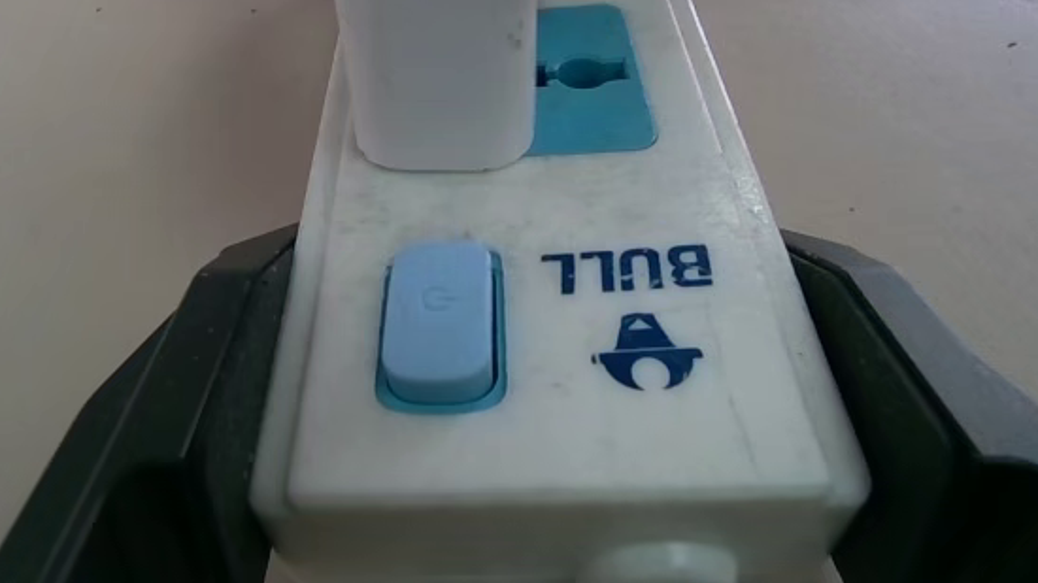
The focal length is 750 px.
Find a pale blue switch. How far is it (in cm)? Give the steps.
Position in the image: (436, 346)
Edge pixels: (384, 323), (493, 323)
Apparent span = 493 - 384 = 109 px
Real span ≈ 1.1 cm
Depth = focal length * real span / apparent span = 750 * 1.1 / 109 = 7.6 cm
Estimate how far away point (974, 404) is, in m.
0.061
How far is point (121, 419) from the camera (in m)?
0.064
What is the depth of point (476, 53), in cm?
8.4
